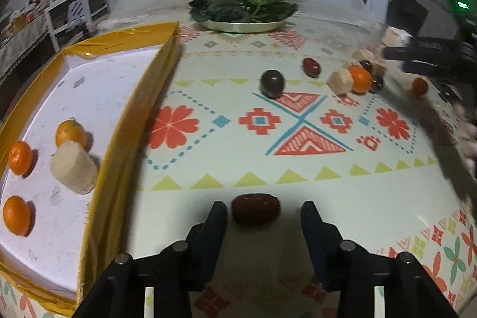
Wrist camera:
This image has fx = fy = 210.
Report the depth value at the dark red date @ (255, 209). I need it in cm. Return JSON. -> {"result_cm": 11.7}
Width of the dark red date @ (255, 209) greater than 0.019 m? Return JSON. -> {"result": true}
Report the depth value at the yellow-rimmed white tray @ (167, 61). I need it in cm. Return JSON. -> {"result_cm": 18.5}
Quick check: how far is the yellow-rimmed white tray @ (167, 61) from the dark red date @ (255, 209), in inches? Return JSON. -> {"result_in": 7.0}
